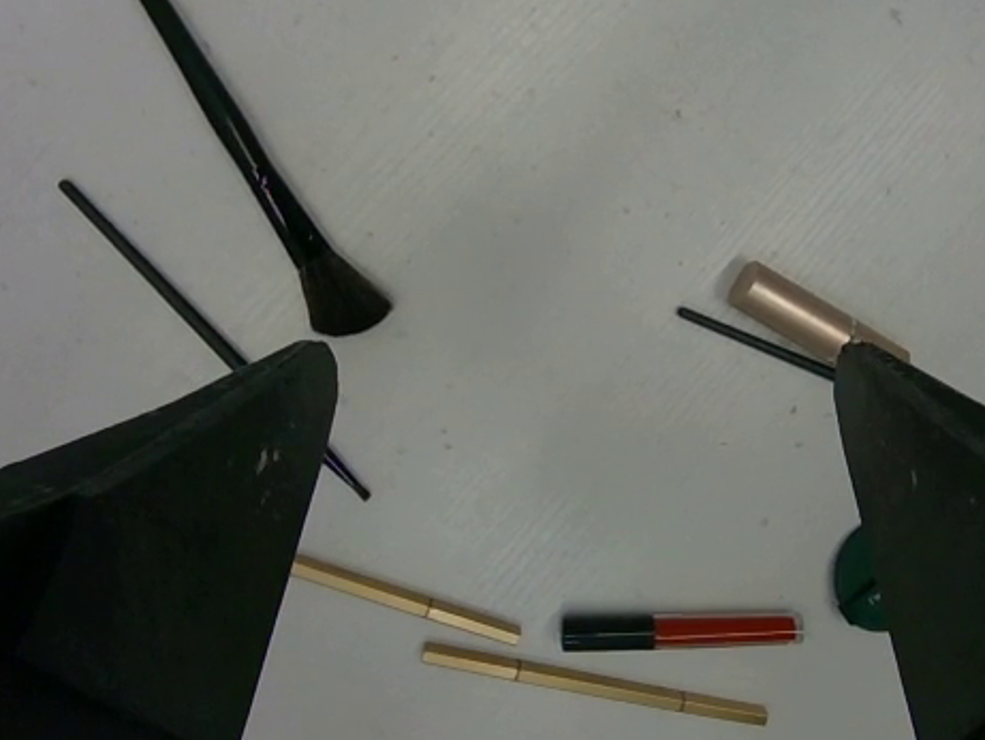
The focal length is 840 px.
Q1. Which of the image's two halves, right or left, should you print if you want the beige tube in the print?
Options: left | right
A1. right

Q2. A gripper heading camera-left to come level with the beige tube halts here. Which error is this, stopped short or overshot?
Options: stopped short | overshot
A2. overshot

